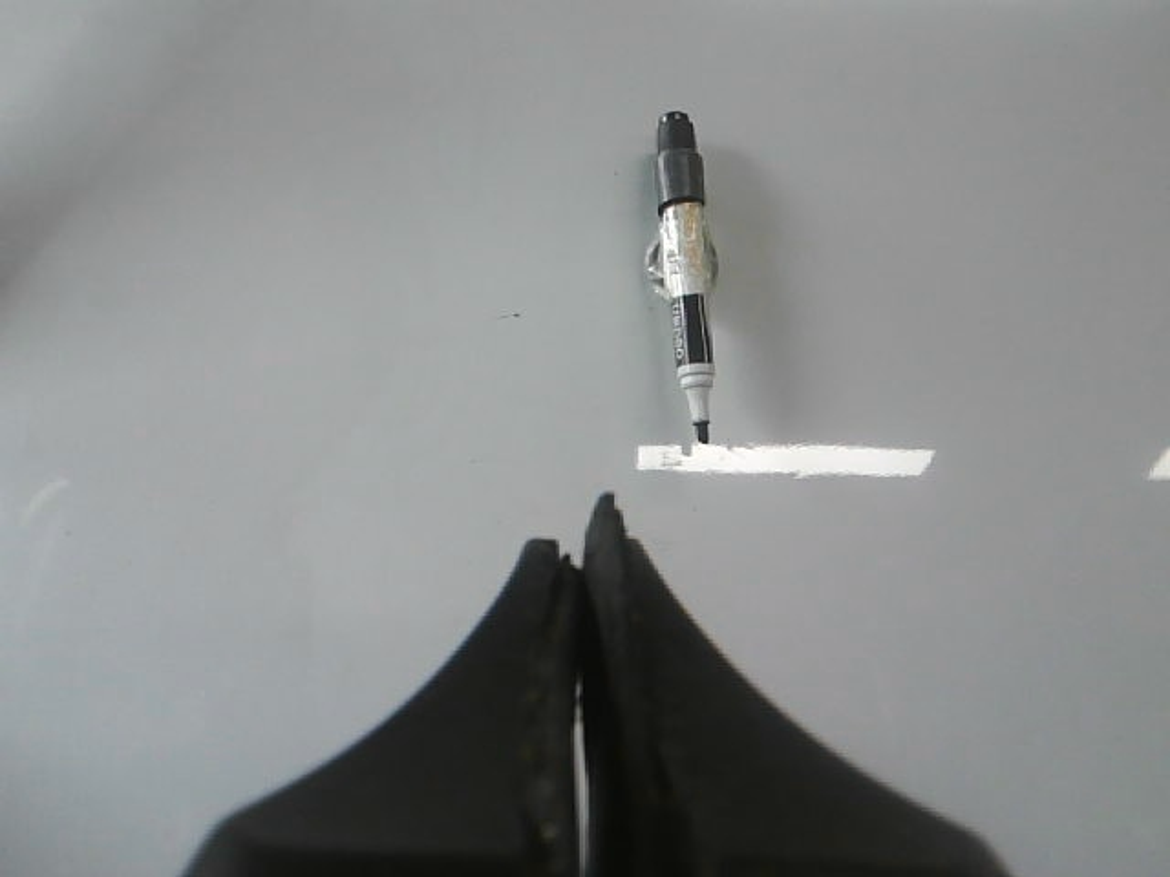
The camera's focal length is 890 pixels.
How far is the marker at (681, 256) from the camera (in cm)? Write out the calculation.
Real span ≈ 11.4 cm
Edges: (681, 112), (681, 384)
Span in pixels = 384 - 112 = 272 px
Distance = focal length * real span / span in pixels = 890 * 11.4 / 272 = 37.3 cm
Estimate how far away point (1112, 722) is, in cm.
35.2
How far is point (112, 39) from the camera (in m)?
0.38
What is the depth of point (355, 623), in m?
0.35
